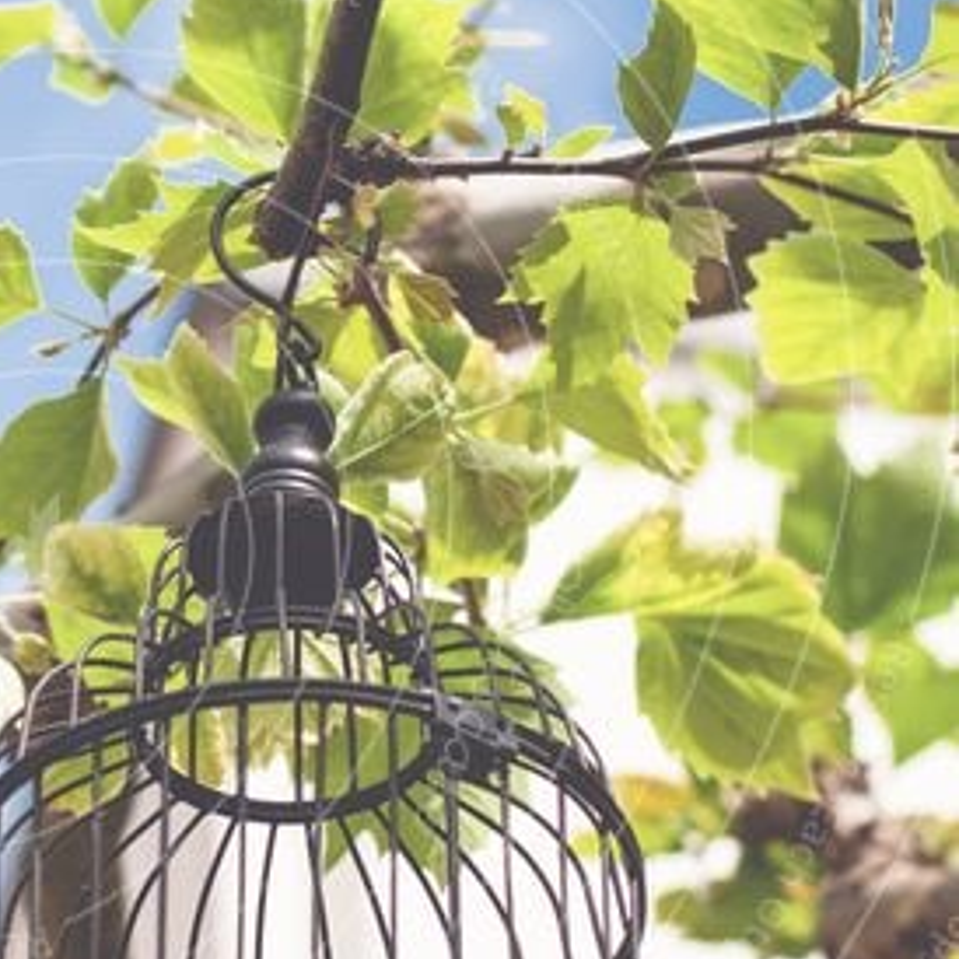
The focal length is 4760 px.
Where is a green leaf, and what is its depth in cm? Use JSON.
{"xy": [719, 649], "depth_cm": 108.0}
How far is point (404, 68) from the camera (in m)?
1.063
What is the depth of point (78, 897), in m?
1.220
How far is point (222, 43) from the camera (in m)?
1.036
